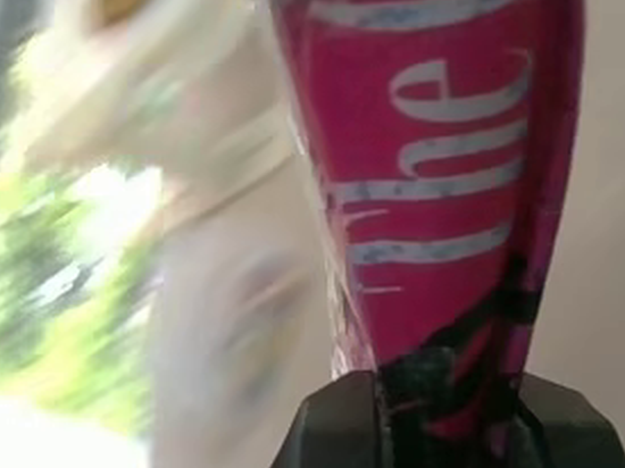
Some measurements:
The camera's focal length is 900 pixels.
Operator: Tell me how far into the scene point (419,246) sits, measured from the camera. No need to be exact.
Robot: Approximately 7 centimetres
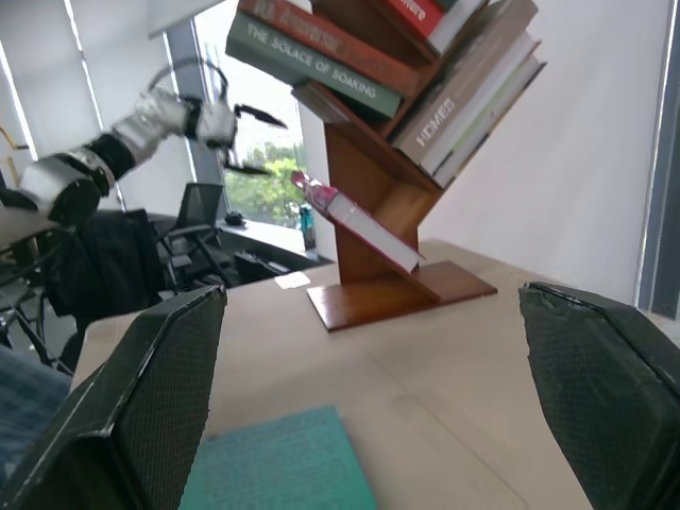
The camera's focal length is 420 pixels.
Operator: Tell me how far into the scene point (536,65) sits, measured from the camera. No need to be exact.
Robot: Approximately 58 centimetres
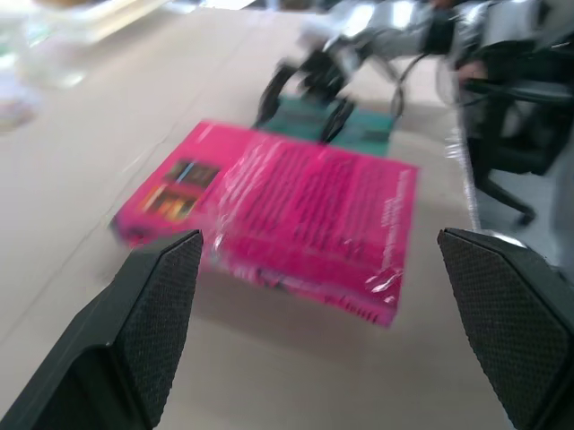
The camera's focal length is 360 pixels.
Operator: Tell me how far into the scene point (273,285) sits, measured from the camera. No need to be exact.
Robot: Approximately 25 centimetres
